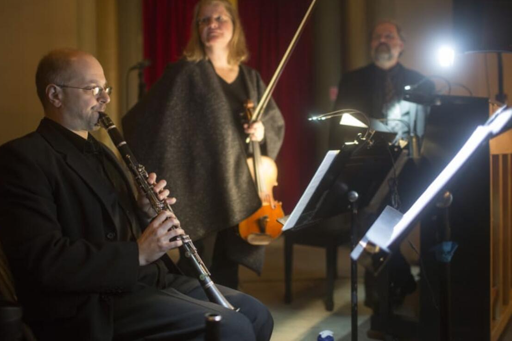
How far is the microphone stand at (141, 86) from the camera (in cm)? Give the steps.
Edge pixels: (136, 62), (128, 107)
True span across the view ≈ 33.9 cm
Span in pixels = √((136 - 128)² + (107 - 62)²) = 46 px
Focal length ≈ 530 px
Depth = focal length × true span / span in pixels = 530 × 33.9 / 46 = 390.6 cm
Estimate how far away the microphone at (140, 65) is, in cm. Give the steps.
Edge pixels: (129, 70), (150, 60)
True span across the view ≈ 17.3 cm
Span in pixels = √((150 - 129)² + (70 - 60)²) = 23 px
Depth = focal length × true span / span in pixels = 530 × 17.3 / 23 = 398.7 cm
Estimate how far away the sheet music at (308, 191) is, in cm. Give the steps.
Edge pixels: (339, 150), (288, 231)
True span across the view ≈ 32.1 cm
Span in pixels = √((339 - 288)² + (231 - 150)²) = 96 px
Depth = focal length × true span / span in pixels = 530 × 32.1 / 96 = 177.2 cm
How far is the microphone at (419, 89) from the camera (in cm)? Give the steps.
Edge pixels: (403, 98), (440, 99)
True span across the view ≈ 17.2 cm
Span in pixels = √((440 - 403)² + (99 - 98)²) = 37 px
Depth = focal length × true span / span in pixels = 530 × 17.2 / 37 = 246.4 cm
